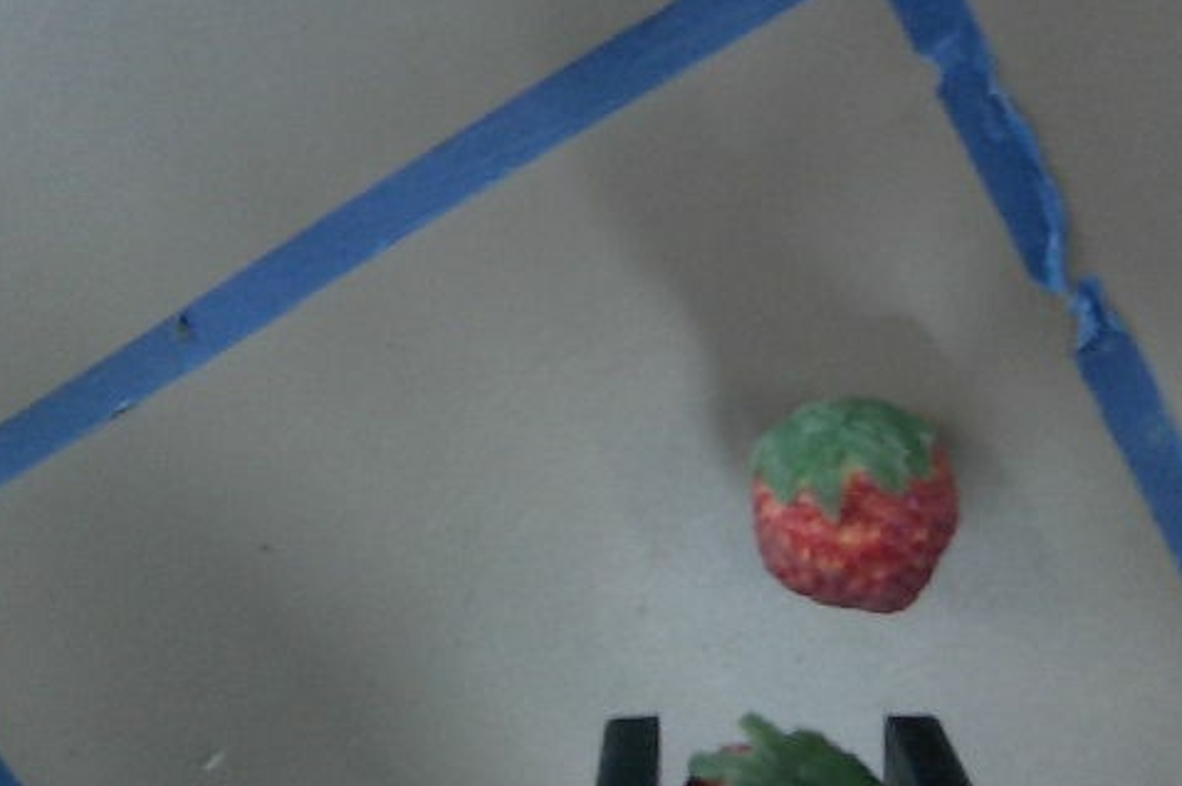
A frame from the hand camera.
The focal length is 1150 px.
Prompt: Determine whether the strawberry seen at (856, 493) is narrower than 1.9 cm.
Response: no

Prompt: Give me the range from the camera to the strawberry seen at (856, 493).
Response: 16.4 cm

